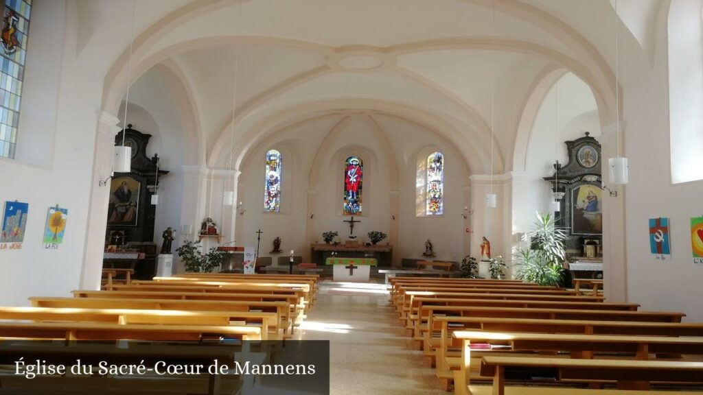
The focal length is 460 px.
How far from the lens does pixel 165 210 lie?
49.5ft

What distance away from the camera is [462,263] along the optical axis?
15.9 metres

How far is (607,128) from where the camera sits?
26.4 feet

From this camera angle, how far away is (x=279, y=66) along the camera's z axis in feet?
40.1

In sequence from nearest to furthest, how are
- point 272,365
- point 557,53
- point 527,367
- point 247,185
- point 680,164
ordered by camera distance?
point 527,367 → point 272,365 → point 680,164 → point 557,53 → point 247,185

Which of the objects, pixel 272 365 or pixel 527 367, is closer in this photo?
pixel 527 367

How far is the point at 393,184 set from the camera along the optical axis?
2038 centimetres

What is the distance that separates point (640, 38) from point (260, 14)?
6636 millimetres

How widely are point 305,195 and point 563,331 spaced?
54.3 feet

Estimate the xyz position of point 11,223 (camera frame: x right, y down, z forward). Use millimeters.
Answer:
(-4225, 320, 5742)

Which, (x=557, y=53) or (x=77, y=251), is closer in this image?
(x=77, y=251)

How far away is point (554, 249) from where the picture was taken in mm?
12023

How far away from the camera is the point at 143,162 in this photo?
1490 centimetres

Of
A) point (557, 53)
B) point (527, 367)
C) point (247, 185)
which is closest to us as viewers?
point (527, 367)

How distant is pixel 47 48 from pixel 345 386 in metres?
6.27

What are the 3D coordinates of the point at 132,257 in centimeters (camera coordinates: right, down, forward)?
(-642, 176, 1353)

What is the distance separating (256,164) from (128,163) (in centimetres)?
1184

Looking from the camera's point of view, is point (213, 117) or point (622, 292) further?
point (213, 117)

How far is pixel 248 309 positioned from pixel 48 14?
5219 mm

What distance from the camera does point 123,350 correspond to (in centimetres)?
274

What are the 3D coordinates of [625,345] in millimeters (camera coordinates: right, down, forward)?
(1997, 1085, 3375)

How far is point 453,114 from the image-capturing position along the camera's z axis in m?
14.3

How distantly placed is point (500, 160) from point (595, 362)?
40.6ft
